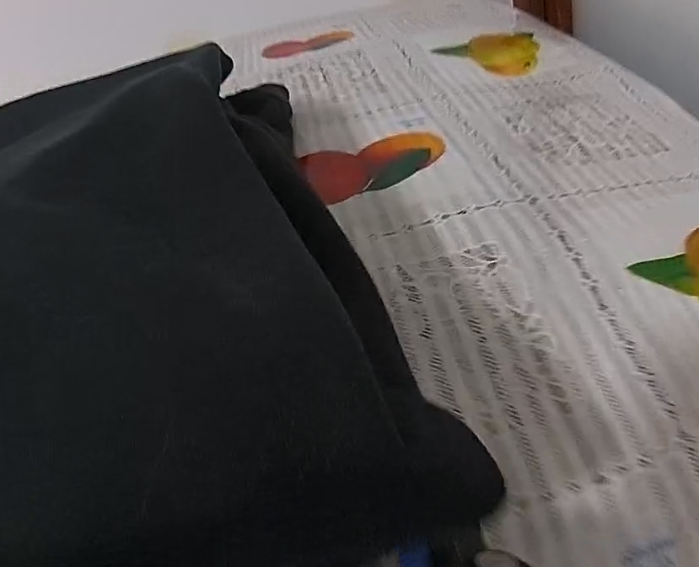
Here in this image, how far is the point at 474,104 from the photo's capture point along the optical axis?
0.936 feet

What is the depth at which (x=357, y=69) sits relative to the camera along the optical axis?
0.353 m

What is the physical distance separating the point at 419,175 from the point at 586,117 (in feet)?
0.364

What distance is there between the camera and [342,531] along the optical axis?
85 mm

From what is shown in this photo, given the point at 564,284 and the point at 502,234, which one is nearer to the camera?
the point at 564,284

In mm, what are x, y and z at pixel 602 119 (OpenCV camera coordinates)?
(141, -94, 256)

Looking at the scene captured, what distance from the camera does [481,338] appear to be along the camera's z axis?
16.5cm

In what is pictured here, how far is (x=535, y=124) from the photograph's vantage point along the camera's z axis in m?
0.259

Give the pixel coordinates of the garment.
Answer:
(103,350)

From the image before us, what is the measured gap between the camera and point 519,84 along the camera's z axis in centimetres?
29.7

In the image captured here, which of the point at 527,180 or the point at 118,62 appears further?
the point at 118,62

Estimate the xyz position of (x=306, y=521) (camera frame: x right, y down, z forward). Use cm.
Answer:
(-0.7, 4.1, 8.4)

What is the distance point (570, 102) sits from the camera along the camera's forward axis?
273mm

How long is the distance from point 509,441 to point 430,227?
0.099m

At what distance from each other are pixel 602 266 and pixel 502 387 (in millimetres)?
67

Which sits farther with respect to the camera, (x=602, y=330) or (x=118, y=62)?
(x=118, y=62)

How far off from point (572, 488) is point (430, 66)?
0.295 m

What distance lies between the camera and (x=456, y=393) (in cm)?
15.2
